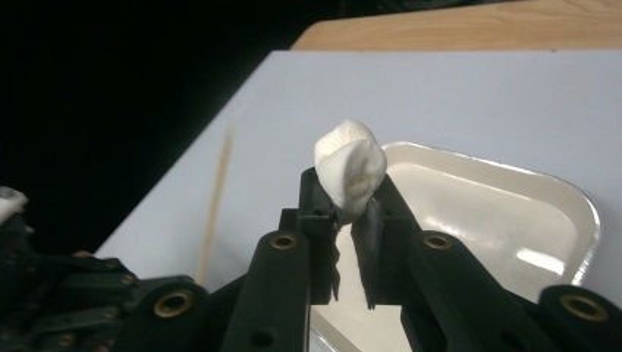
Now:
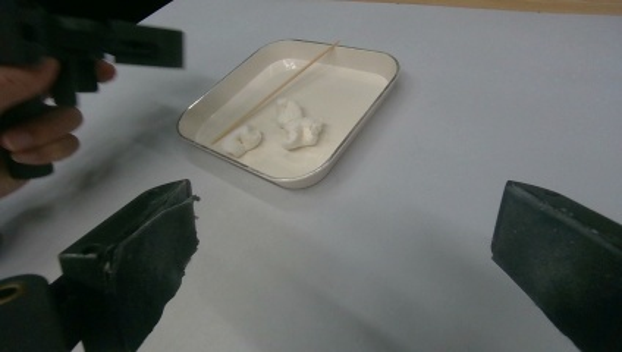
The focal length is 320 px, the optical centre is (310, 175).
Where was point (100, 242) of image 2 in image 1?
on the gripper
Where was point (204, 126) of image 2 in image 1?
hidden
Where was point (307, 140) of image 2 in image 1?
hidden
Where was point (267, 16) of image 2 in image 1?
[365, 85]
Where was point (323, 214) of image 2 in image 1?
out of view
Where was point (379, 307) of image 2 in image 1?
out of view
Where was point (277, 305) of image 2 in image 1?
out of view
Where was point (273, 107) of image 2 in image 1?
hidden
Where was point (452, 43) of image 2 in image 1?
out of view
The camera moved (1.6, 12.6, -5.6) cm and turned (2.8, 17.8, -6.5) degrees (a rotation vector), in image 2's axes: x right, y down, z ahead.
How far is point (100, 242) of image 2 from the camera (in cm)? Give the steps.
Same point in image 1: it moves with the camera, so can't triangulate
Estimated depth ≈ 5.9 cm
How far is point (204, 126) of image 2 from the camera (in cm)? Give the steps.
Same point in image 1: hidden, so can't triangulate
Estimated depth ≈ 28.4 cm
